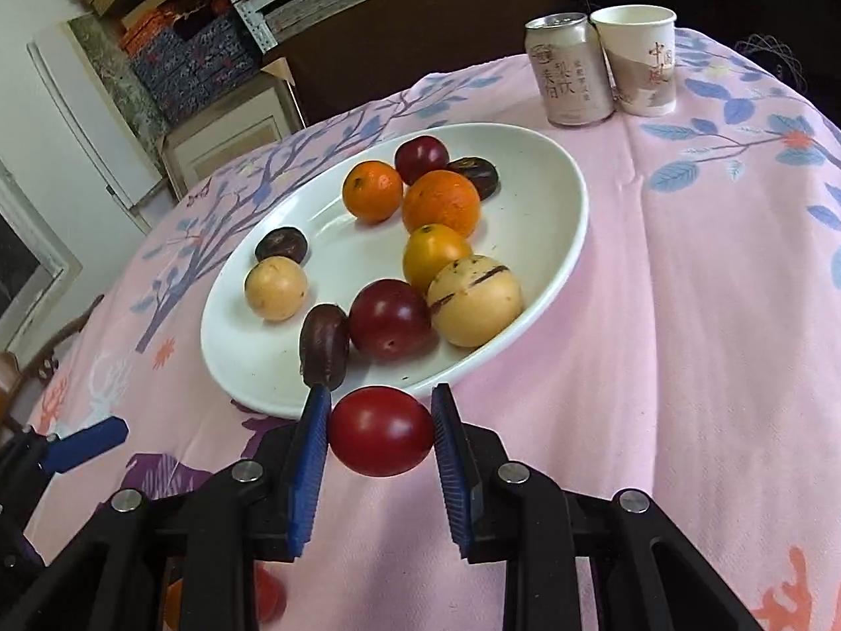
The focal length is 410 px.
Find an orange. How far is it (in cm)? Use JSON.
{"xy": [373, 186], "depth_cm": 27.5}
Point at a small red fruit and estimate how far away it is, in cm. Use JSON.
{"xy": [418, 156], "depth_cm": 28.2}
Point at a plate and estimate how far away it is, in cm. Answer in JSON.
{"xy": [532, 228], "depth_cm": 22.2}
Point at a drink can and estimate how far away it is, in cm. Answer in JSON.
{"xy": [565, 51], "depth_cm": 25.0}
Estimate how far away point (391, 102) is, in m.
0.50
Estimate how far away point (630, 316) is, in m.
0.16
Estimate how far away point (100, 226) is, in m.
1.19
